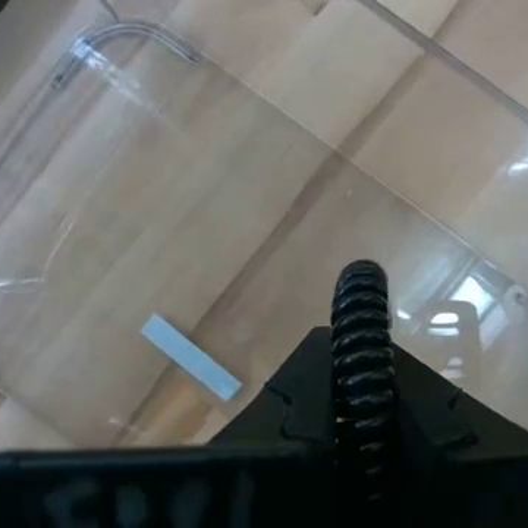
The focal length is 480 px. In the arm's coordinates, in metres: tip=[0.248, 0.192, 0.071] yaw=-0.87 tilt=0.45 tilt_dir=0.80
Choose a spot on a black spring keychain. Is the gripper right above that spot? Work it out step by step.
Black spring keychain: pixel (361, 330)
Spot straight below the gripper: (347, 339)
Offset right in the image ≈ 0.001 m
Offset up in the image ≈ 0.006 m
Image right, in the arm's axes = (cos(yaw), sin(yaw)) = (cos(-0.87), sin(-0.87)) = (0.645, -0.764)
Image up, in the arm's axes = (-sin(yaw), cos(yaw)) = (0.764, 0.645)
Move = offset right × image right + offset up × image up = 0.001 × (0.645, -0.764) + 0.006 × (0.764, 0.645) = (0.005, 0.003) m
Goal = tip + move = (0.248, 0.192) + (0.005, 0.003) = (0.253, 0.195) m
Length of the move = √(0.005² + 0.003²) = 0.006 m
Lined up (within 0.02 m)? 0.006 < 0.02, so yes
